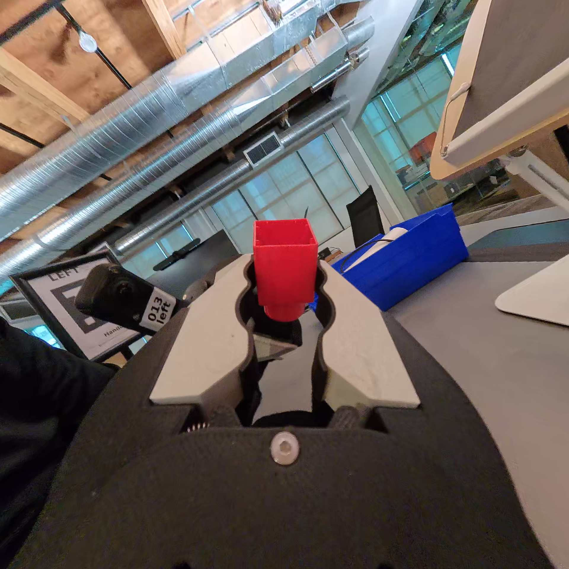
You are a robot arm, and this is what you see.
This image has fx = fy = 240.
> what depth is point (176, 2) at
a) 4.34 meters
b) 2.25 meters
b
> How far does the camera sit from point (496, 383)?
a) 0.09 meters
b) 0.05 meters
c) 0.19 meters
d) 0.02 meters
c
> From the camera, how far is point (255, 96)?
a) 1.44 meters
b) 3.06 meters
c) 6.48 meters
b
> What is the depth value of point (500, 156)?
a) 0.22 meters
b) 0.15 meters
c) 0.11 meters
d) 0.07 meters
a
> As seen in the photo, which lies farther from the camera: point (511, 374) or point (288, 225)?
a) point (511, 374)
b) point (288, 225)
a
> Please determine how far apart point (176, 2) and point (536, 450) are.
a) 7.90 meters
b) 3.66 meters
b
